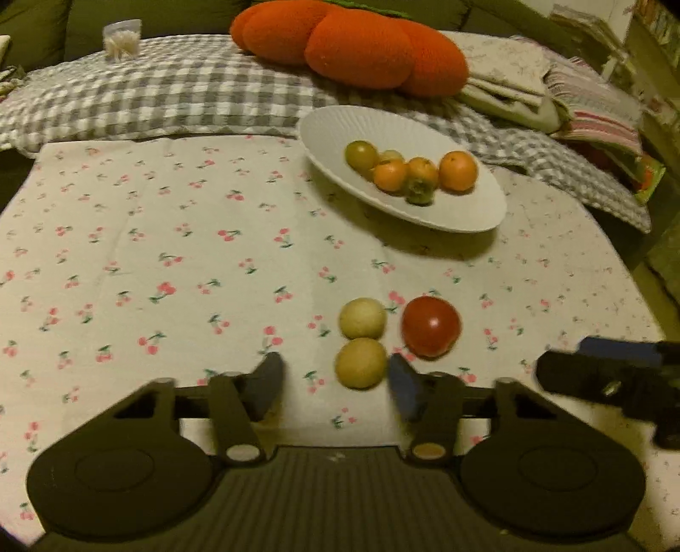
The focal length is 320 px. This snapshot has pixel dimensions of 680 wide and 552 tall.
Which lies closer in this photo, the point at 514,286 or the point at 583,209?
the point at 514,286

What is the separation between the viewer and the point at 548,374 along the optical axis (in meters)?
0.17

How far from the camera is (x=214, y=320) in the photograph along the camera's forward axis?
0.564ft

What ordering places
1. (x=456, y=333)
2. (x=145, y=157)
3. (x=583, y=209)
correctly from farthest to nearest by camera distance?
1. (x=583, y=209)
2. (x=145, y=157)
3. (x=456, y=333)

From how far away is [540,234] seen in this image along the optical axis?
0.32 meters

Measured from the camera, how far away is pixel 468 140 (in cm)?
36.7

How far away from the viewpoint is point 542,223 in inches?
13.23

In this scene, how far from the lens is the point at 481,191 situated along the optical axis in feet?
0.94

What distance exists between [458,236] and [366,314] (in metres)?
0.15

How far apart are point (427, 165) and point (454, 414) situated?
10.35 inches

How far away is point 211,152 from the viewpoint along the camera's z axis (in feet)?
0.94

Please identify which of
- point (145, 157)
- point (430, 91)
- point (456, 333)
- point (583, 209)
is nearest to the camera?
point (456, 333)

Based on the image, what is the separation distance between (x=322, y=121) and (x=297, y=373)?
9.43 inches

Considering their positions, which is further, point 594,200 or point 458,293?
point 594,200

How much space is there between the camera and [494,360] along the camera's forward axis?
0.622 ft

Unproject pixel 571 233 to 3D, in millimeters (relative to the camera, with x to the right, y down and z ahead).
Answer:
(320, -71, 339)

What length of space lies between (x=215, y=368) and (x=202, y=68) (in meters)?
0.35

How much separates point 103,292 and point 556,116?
2.453 ft

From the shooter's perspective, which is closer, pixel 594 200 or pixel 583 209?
pixel 583 209

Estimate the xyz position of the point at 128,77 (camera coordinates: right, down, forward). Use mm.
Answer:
(-250, -251, 259)

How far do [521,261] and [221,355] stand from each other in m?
0.27

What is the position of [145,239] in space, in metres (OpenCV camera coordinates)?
(-0.137, -0.033, 0.198)

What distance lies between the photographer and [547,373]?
17.2cm
